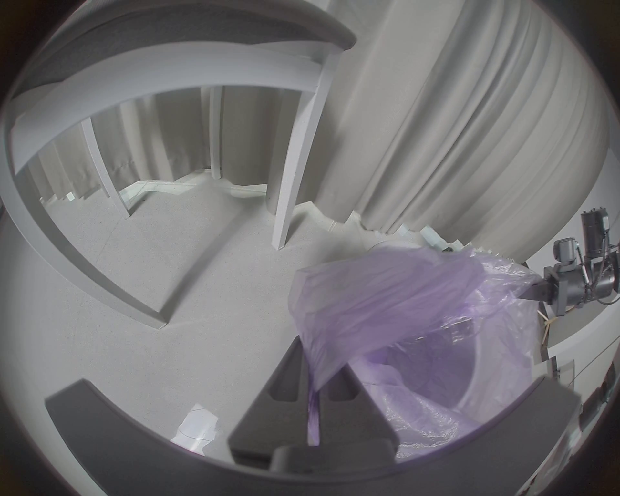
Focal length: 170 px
How much distance lies between point column 256, row 107 and point column 436, row 208, point to point in cm? Leave out the unit.

71.3

How far back from the lens is point column 256, row 107 in cm? Leave out the unit.

33.3

Hey, which is nearer the camera, point column 398, row 143 or point column 215, row 335?

point column 215, row 335

which is nearer, point column 404, row 191 or point column 231, row 126

point column 231, row 126

the depth at point column 436, row 208 in cm? Leave out the unit.

57.2

Tell me the distance from the viewpoint to point column 408, row 118. Measure in cm. Leave out the unit.

33.4

